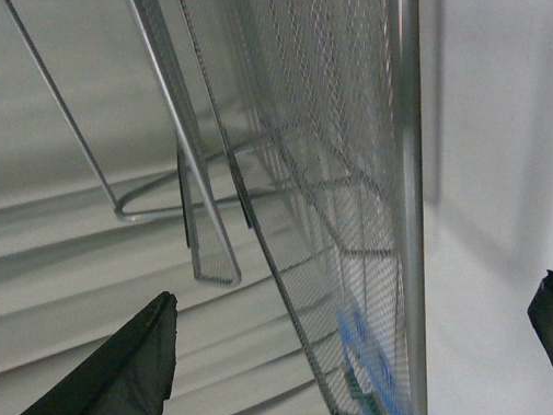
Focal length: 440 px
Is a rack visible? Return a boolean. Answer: true
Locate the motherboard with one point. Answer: I can't tell, because I don't see any motherboard.
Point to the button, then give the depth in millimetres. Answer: This photo doesn't show any button.
